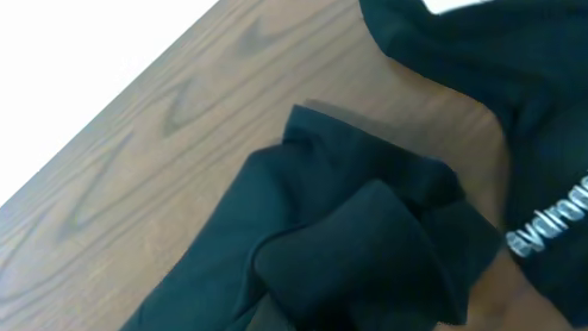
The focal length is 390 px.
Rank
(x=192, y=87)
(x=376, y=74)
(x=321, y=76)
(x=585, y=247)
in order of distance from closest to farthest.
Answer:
(x=585, y=247) → (x=376, y=74) → (x=321, y=76) → (x=192, y=87)

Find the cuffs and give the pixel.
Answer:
(341,239)

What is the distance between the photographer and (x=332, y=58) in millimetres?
257

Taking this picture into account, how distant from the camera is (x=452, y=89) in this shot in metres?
0.205

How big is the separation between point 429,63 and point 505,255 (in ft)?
0.338

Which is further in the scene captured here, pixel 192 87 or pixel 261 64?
pixel 192 87

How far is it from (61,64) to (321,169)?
26.8 cm

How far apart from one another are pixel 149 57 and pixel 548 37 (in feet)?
1.073

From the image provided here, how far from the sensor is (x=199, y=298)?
23.2 centimetres

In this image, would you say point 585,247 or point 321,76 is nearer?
point 585,247

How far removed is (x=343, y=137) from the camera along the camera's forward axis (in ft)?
0.712

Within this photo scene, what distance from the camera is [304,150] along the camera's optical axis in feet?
0.765

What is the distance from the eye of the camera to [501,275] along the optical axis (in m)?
0.164

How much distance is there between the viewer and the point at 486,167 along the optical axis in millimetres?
182

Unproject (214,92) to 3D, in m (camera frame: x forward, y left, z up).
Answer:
(0.308, 0.063, 0.058)

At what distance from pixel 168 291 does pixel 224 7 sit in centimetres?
24.2

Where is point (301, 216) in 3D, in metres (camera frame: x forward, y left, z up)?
(0.218, -0.004, -0.028)

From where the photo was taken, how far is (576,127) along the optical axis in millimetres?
153
